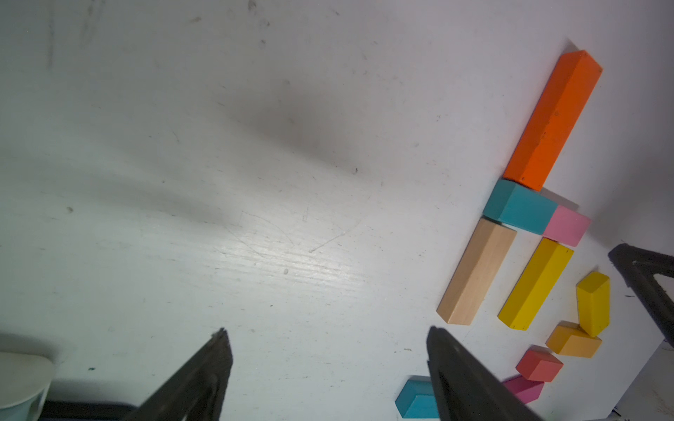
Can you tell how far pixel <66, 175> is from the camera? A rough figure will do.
11 cm
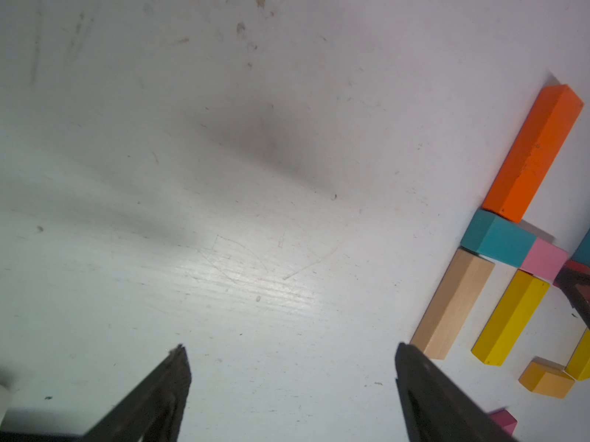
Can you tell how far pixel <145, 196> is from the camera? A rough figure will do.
12 cm
